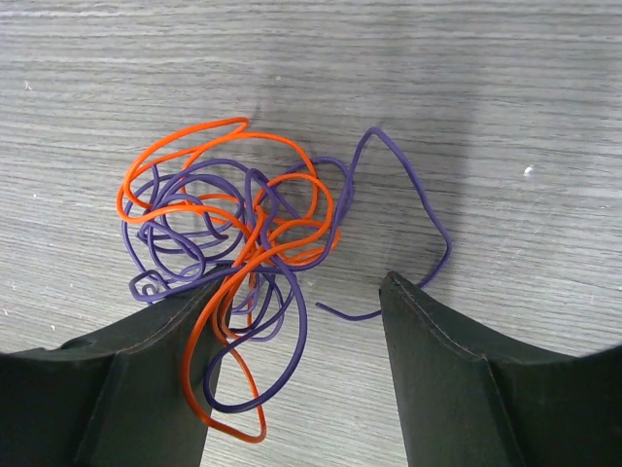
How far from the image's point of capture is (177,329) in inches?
3.57

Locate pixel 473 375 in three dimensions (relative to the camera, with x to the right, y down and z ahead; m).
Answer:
(0.028, 0.024, 0.065)

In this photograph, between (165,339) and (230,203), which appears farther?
(230,203)

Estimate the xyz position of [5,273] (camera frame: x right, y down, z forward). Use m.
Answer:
(-0.173, 0.023, 0.212)

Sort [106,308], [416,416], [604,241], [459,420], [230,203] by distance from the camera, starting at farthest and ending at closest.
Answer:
1. [106,308]
2. [230,203]
3. [604,241]
4. [416,416]
5. [459,420]

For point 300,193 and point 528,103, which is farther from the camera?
point 300,193

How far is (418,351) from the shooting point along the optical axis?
0.098 meters

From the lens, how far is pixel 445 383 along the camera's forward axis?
7.9cm

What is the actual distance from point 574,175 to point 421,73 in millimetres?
60

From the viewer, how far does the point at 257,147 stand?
0.149 metres

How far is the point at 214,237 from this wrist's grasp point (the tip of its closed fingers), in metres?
0.047

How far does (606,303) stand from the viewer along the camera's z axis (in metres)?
0.131

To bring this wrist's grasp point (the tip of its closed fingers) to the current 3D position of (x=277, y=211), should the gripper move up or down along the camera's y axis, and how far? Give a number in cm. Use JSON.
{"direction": "up", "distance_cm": 2.7}

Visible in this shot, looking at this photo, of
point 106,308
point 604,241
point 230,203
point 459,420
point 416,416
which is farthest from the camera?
point 106,308

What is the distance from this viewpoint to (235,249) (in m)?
0.165

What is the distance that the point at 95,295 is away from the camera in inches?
7.80

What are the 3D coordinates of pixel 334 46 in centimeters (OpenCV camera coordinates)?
(0.8, -6.4, 13.0)

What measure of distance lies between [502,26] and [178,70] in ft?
0.379

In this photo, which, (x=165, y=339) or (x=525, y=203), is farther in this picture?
(x=525, y=203)

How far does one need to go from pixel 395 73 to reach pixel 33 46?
0.154 metres

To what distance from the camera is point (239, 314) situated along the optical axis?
16.9 centimetres

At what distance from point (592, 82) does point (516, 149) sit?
1.07 inches

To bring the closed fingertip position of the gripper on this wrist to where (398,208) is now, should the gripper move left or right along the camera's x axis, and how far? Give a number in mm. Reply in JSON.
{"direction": "right", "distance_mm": 35}

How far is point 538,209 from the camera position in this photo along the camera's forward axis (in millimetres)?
128

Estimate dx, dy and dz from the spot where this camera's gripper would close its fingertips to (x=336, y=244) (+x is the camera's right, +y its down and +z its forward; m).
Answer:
(0.012, -0.013, 0.002)

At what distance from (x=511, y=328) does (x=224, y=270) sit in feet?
0.360

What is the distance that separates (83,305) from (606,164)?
0.240m
